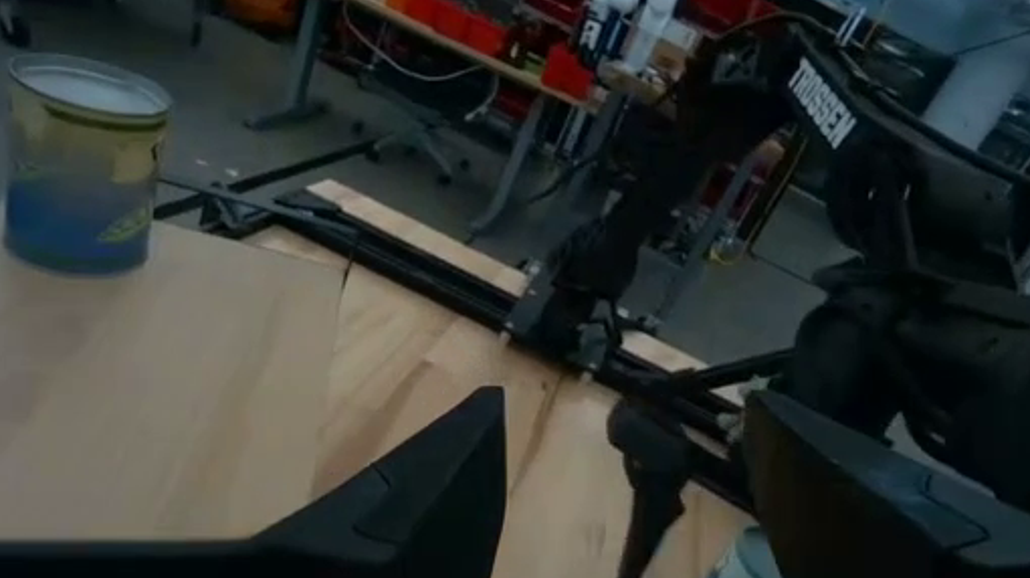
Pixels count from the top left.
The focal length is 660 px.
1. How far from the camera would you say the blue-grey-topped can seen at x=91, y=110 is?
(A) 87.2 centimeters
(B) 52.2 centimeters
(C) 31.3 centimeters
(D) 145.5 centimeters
C
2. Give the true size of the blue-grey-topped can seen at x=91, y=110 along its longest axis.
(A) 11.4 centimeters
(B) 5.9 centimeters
A
